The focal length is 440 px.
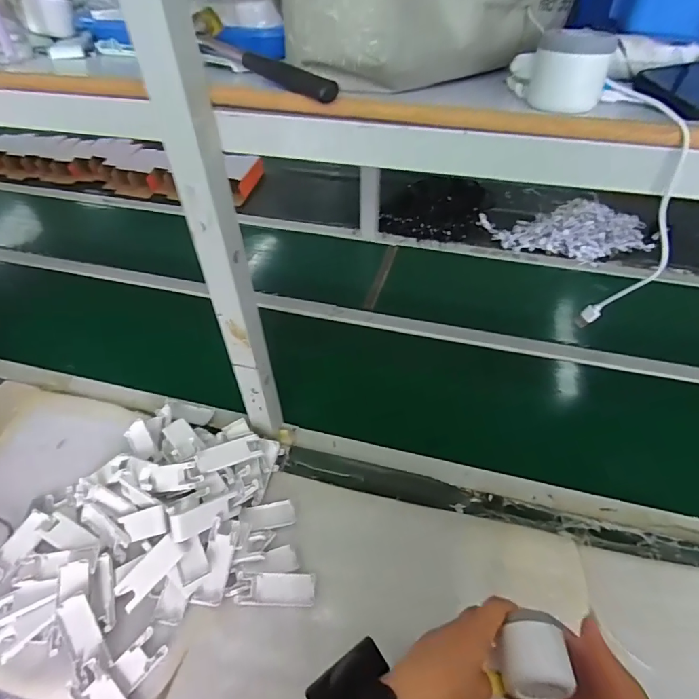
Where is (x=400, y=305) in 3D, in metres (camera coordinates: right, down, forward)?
(0.141, -0.124, 1.239)

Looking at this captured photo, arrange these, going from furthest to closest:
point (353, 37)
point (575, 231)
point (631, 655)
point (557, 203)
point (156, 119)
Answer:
point (557, 203), point (575, 231), point (631, 655), point (156, 119), point (353, 37)

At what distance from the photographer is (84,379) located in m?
0.843

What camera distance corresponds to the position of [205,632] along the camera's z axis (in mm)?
563

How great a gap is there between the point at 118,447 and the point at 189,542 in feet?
0.993

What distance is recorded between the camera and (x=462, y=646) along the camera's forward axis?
38.0cm

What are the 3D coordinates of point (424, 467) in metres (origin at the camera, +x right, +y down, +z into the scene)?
(0.128, 0.201, 0.758)

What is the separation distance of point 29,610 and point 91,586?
0.243ft

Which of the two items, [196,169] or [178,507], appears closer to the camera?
[196,169]

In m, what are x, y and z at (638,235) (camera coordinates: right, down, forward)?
(0.778, -0.306, 1.196)

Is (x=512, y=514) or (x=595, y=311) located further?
(x=512, y=514)

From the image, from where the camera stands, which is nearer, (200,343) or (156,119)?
(156,119)

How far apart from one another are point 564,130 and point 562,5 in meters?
0.196

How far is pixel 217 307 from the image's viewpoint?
0.589 metres

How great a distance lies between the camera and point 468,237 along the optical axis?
123.8cm

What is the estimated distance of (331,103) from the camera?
40.2cm

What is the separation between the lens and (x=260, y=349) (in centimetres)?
65.3

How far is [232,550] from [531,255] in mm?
995

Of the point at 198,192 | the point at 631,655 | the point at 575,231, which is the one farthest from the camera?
the point at 575,231

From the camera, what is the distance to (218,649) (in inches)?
21.76

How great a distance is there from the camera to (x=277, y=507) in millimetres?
678

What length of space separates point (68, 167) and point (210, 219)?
135.7 cm

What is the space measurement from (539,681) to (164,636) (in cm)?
44.3
